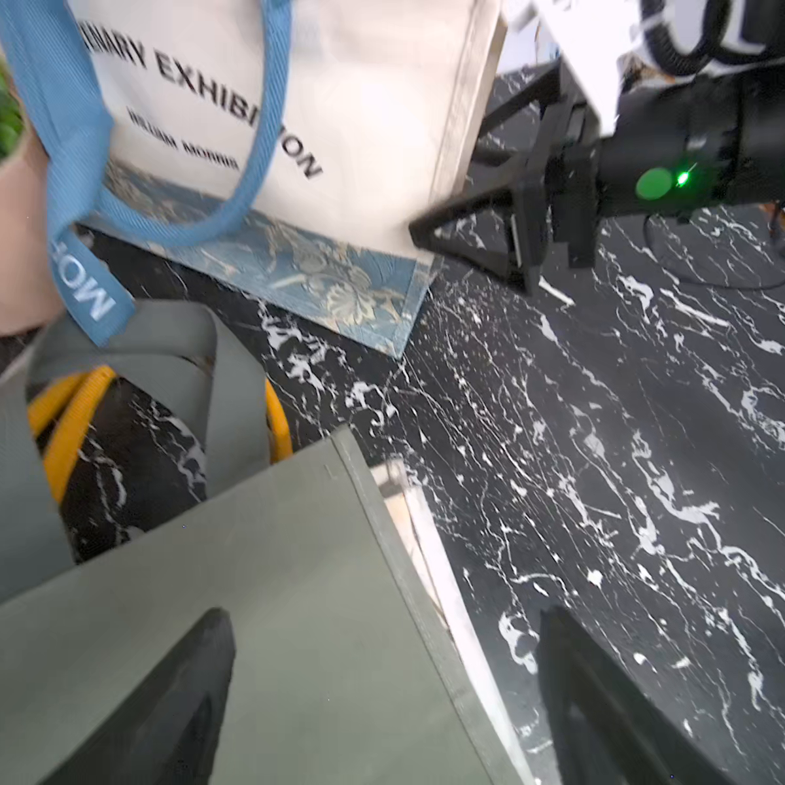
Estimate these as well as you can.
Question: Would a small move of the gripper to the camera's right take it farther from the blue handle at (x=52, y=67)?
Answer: Yes

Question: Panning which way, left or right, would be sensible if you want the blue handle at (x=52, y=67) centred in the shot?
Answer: Left

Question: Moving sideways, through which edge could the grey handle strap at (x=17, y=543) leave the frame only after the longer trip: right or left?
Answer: Right

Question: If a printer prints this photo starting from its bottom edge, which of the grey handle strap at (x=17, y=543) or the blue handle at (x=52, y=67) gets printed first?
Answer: The grey handle strap

